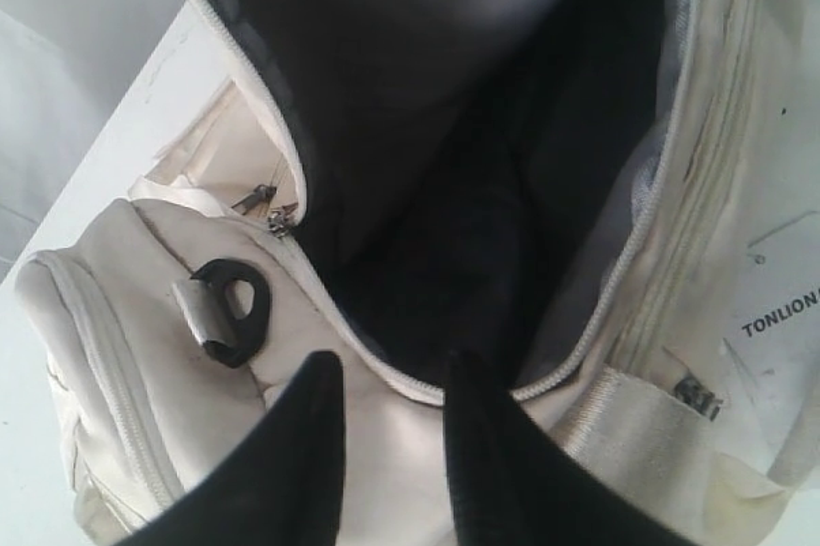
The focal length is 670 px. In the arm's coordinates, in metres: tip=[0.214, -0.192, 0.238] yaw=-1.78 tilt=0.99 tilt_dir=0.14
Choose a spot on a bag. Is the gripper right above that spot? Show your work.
Bag: pixel (461, 151)
Going straight down, the gripper lands at: (623, 536)
Offset right in the image ~ -0.054 m
Offset up in the image ~ 0.211 m
Image right, in the arm's axes = (cos(yaw), sin(yaw)) = (cos(-1.78), sin(-1.78)) = (-0.208, -0.978)
Image up, in the arm's axes = (-sin(yaw), cos(yaw)) = (0.978, -0.208)
Move = offset right * image right + offset up * image up = -0.054 * (-0.208, -0.978) + 0.211 * (0.978, -0.208) = (0.218, 0.009) m
Goal = tip + move = (0.214, -0.192) + (0.218, 0.009) = (0.432, -0.183) m
Length of the move = sqrt(0.218**2 + 0.009**2) = 0.218 m
Lined up (within 0.02 m)? 0.218 >= 0.02, so no
